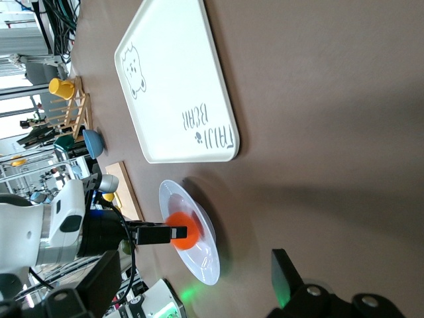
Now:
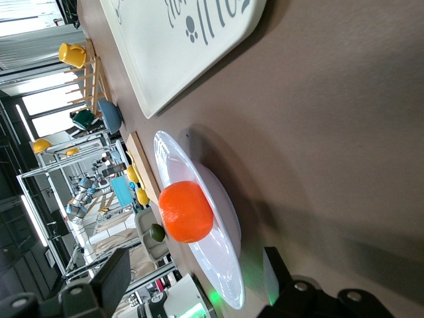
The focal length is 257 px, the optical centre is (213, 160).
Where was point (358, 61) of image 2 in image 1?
[266, 182]
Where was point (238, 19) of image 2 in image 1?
[225, 149]
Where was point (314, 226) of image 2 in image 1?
[254, 235]
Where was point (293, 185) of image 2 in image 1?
[245, 217]
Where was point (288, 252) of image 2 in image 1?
[242, 249]
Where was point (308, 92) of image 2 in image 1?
[251, 184]
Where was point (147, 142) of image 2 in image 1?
[136, 173]
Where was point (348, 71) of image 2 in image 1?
[264, 183]
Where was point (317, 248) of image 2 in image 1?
[255, 245]
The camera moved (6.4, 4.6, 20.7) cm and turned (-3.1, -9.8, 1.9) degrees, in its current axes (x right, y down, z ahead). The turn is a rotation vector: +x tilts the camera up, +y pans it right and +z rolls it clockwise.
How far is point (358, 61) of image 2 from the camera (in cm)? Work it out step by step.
Match in image 1: (266, 182)
Lens distortion: small
With the camera's turn undone = (266, 182) rotated by (3.1, 9.8, -1.9) degrees = (314, 166)
Parallax in y = 166 - 61 = 105 px
Pixels from centre = 166 - 160 = 6 px
Depth = (focal length * move down - pixels from centre * move ahead) / parallax = (257 * 4.6 - 6 * 20.7) / 105 = (1182.2 - 124.2) / 105 = 1058 / 105 = 10.1 cm
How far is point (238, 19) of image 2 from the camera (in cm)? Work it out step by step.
Match in image 1: (225, 149)
Lens distortion: small
With the camera's turn undone = (225, 149) rotated by (3.1, 9.8, -1.9) degrees = (269, 133)
Parallax in y = 133 - 19 = 114 px
Pixels from centre = 133 - 160 = -27 px
Depth = (focal length * move down - pixels from centre * move ahead) / parallax = (257 * 4.6 - (-27) * 20.7) / 114 = (1182.2 - (-558.9)) / 114 = 1741.1 / 114 = 15.3 cm
